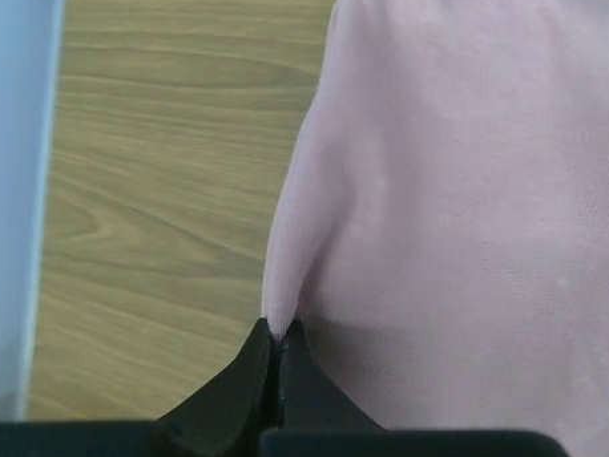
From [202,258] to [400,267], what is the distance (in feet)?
0.327

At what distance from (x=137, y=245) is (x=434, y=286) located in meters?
0.146

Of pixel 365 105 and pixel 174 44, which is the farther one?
pixel 174 44

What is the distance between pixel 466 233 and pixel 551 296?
0.030m

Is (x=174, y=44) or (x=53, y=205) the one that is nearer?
(x=174, y=44)

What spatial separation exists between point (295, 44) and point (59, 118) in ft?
0.454

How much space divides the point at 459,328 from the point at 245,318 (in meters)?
0.093

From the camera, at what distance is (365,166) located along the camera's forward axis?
16.1 cm

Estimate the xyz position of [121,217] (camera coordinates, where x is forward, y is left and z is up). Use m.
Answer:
(0.248, 0.087, 0.005)

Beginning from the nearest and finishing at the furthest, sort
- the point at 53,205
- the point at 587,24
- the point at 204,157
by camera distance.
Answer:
the point at 587,24, the point at 204,157, the point at 53,205

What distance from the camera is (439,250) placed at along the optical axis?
6.21 inches

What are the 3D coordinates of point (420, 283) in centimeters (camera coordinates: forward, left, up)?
(15.8, -3.5, -1.7)

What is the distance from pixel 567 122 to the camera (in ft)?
0.485

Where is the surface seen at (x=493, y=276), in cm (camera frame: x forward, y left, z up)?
(15.4, -5.6, -1.5)

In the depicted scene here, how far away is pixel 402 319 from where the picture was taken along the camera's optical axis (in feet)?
0.517

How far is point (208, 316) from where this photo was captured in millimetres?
225

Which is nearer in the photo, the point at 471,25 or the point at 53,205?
the point at 471,25

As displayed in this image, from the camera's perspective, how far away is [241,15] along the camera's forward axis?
212mm

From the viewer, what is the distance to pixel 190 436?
0.227 ft

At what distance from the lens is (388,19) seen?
163 millimetres

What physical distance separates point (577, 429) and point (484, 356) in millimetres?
32

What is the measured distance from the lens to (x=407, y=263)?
0.519ft

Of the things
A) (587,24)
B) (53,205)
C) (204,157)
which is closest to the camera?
(587,24)
